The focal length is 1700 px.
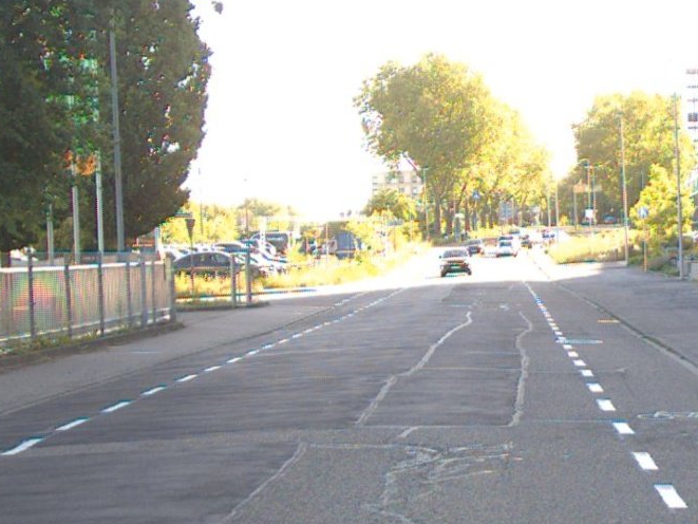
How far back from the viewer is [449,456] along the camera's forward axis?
12694mm

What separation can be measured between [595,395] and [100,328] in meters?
18.0

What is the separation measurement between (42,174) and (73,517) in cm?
1990

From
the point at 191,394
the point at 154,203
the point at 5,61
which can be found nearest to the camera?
the point at 191,394

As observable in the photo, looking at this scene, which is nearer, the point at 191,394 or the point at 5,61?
the point at 191,394

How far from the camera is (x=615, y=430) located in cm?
1409

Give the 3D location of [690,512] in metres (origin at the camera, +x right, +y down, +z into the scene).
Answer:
(1.96, 1.38, 9.69)

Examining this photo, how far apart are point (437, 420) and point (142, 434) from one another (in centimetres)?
261

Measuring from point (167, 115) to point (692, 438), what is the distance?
41663 millimetres

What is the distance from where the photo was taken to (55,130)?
2719 cm

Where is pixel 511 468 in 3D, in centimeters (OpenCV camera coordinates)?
(114, 138, 1189)

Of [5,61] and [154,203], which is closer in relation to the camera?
[5,61]

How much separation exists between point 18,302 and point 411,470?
61.9ft

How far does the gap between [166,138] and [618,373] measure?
37.5 m

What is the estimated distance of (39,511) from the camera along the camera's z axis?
34.8 ft

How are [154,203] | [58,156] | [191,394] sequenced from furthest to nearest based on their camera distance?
[154,203]
[58,156]
[191,394]

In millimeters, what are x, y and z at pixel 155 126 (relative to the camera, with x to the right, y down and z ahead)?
(-5947, -4000, 53881)

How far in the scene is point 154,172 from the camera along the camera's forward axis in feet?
175

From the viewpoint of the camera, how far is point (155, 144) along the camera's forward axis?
53.6 metres

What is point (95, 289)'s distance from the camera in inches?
1390

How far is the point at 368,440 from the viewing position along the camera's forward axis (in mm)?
13817

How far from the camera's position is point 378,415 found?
15574mm
